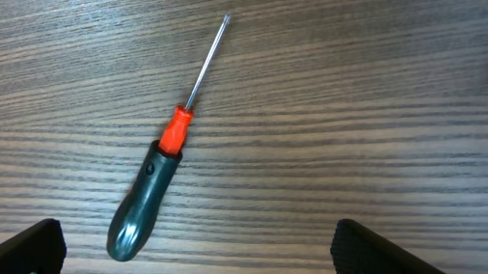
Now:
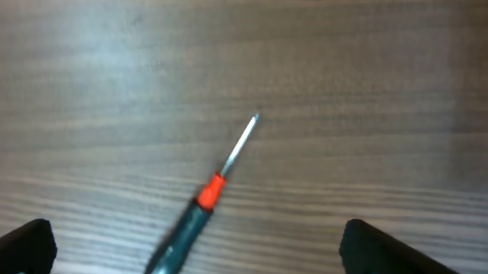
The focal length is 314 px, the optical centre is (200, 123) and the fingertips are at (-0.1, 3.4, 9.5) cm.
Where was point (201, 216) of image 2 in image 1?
[166, 165]
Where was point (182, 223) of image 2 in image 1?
[144, 175]
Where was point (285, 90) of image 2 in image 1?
out of view
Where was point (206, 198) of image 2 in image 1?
[170, 141]
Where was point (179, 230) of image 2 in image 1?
[142, 184]
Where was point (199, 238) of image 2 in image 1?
[169, 189]
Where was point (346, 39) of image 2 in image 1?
out of view
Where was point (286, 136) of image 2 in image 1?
[271, 45]
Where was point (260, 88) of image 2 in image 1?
out of view
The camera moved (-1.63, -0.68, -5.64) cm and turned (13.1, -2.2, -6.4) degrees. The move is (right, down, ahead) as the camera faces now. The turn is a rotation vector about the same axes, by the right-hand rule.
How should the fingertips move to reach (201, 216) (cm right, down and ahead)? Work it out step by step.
Match in image 1: (166, 165)
Lens distortion: small
With the camera's turn undone = (166, 165) rotated by (-13.1, 2.2, 6.4) degrees = (168, 238)
Shift in x = 168 - 201 = -33 px
Pixels from centre = 168 - 200 = -32 px
Depth = (focal length * move right - pixels from centre * move ahead) / shift = (314 * (-1.63) - (-32) * (-5.64)) / (-33) = (-511.82 - 180.48) / (-33) = -692.3 / (-33) = 21.0 cm
Right of the camera = (x - centre x) * depth / focal length = (201 - 200) * 21.0 / 314 = 0.1 cm
Down from the camera = (y - centre y) * depth / focal length = (216 - 123) * 21.0 / 314 = 6.2 cm
Offset = (right, down, depth) - fingertips = (0.1, 6.2, 21.0) - (-0.1, 3.4, 9.5) = (0.2, 2.8, 11.5) cm
Between the fingers? no
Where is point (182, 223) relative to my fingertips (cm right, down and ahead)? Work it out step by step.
Match in image 1: (144, 175)
Lens distortion: small
With the camera's turn undone = (144, 175) rotated by (-13.1, 2.2, 6.4) degrees = (143, 246)
Shift in x = 143 - 182 = -39 px
Pixels from centre = 143 - 200 = -57 px
Depth = (focal length * move right - pixels from centre * move ahead) / shift = (314 * (-1.63) - (-57) * (-5.64)) / (-39) = (-511.82 - 321.48) / (-39) = -833.3 / (-39) = 21.4 cm
Right of the camera = (x - centre x) * depth / focal length = (182 - 200) * 21.4 / 314 = -1.2 cm
Down from the camera = (y - centre y) * depth / focal length = (223 - 123) * 21.4 / 314 = 6.8 cm
Offset = (right, down, depth) - fingertips = (-1.2, 6.8, 21.4) - (-0.1, 3.4, 9.5) = (-1.1, 3.4, 11.9) cm
Between the fingers? no
